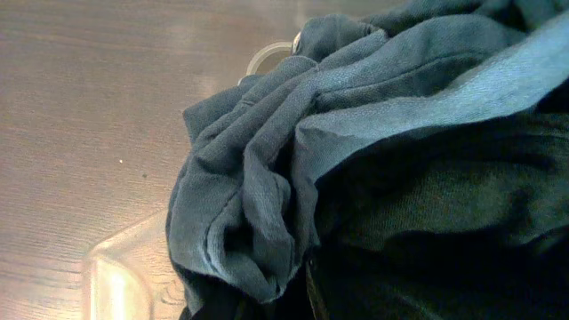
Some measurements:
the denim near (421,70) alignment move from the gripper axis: 4.1 cm to the right, then 5.9 cm up
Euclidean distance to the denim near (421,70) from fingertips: 7.3 cm
